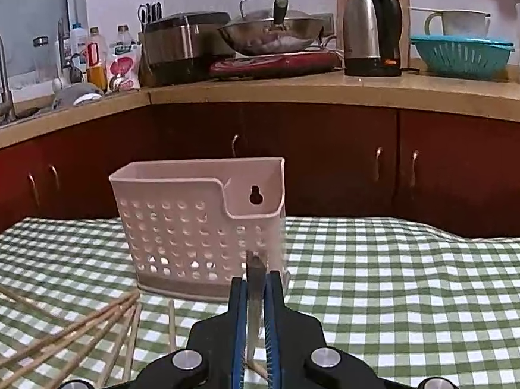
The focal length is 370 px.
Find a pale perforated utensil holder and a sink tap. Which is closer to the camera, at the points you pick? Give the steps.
Pale perforated utensil holder: at (192, 217), depth ≈ 36.3 cm
Sink tap: at (4, 109), depth ≈ 102.7 cm
Compare the depths: 36.3 < 102.7
Closer: pale perforated utensil holder
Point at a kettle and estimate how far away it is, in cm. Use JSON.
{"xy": [374, 13], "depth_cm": 75.8}
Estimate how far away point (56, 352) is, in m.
0.32
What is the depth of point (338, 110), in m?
0.69
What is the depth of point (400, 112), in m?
0.62
